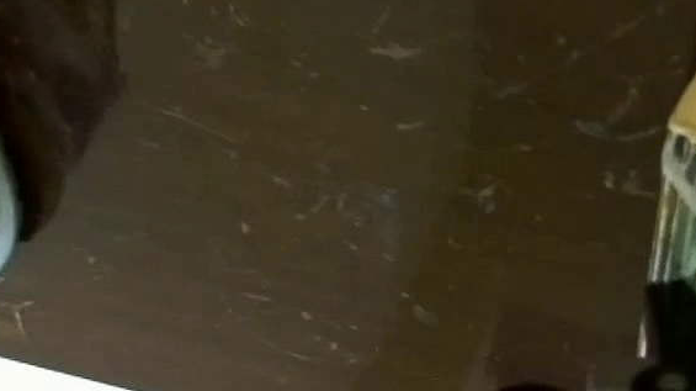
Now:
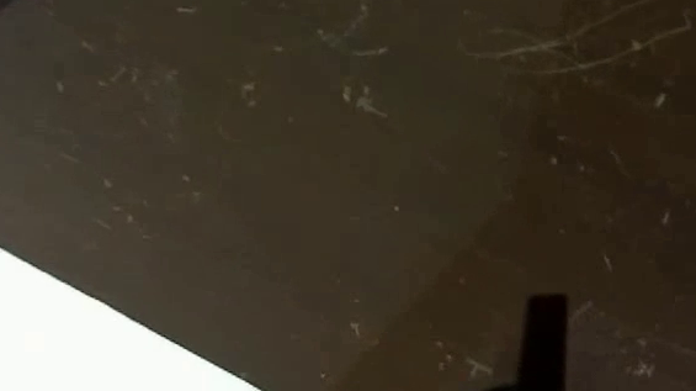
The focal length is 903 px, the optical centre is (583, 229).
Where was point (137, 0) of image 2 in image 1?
[345, 127]
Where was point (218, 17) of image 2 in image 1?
[449, 130]
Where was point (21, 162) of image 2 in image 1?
[194, 310]
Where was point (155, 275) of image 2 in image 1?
out of view
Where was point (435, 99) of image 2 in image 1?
out of view
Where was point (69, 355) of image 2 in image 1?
out of view
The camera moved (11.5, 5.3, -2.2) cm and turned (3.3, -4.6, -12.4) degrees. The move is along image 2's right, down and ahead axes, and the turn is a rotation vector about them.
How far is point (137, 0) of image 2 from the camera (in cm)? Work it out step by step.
In image 1: (345, 127)
Lens distortion: small
With the camera's turn undone = (345, 127) rotated by (-3.3, 4.6, 12.4) degrees = (443, 140)
Parallax in x = 443 - 137 = 306 px
Pixels from centre = 443 - 583 = -140 px
Depth = (focal length × move right - pixels from centre × move ahead) / parallax = (903 × 11.5 - (-140) × (-2.2)) / 306 = (10384.5 - 308) / 306 = 10076.5 / 306 = 32.9 cm
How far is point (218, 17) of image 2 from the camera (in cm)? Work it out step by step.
In image 1: (449, 130)
Lens distortion: small
With the camera's turn undone = (449, 130) rotated by (-3.3, 4.6, 12.4) degrees = (541, 164)
Parallax in x = 541 - 218 = 323 px
Pixels from centre = 541 - 583 = -42 px
Depth = (focal length × move right - pixels from centre × move ahead) / parallax = (903 × 11.5 - (-42) × (-2.2)) / 323 = (10384.5 - 92.4) / 323 = 10292.1 / 323 = 31.9 cm
